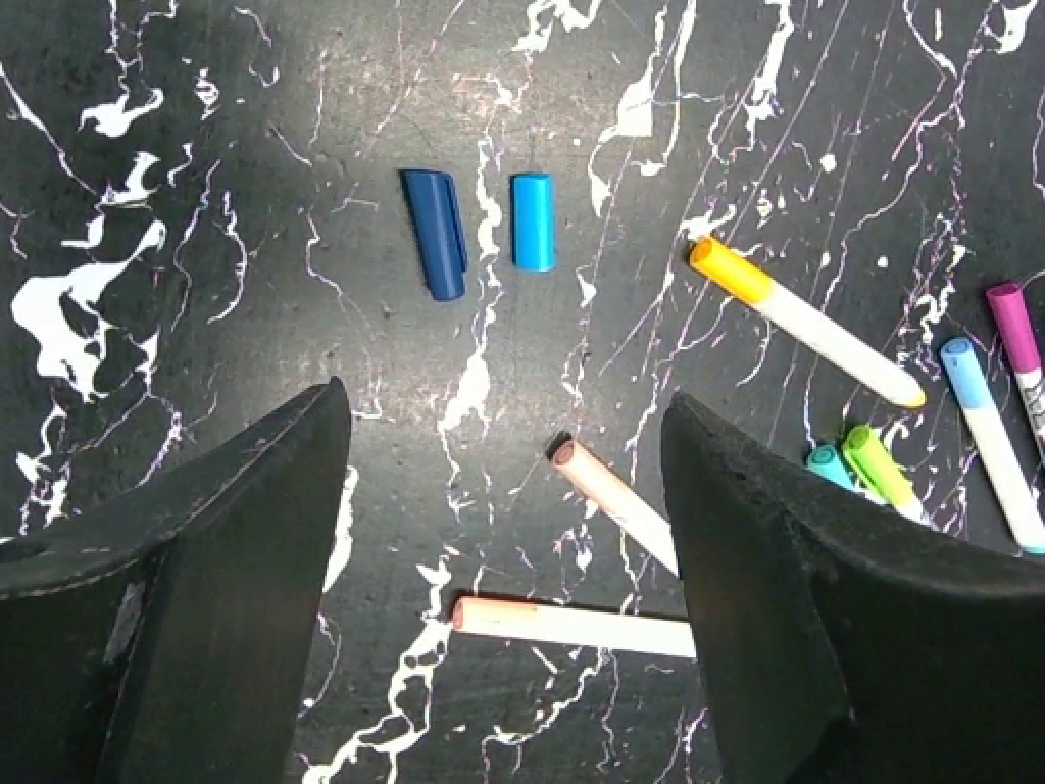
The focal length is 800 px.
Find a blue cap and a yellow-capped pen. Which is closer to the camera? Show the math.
Blue cap: pixel (431, 190), depth ≈ 24.3 cm
Yellow-capped pen: pixel (717, 262), depth ≈ 27.7 cm
Compare the depths: 24.3 < 27.7
Closer to the camera: blue cap
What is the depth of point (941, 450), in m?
0.34
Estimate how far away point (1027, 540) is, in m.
0.36
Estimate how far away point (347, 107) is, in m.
0.24
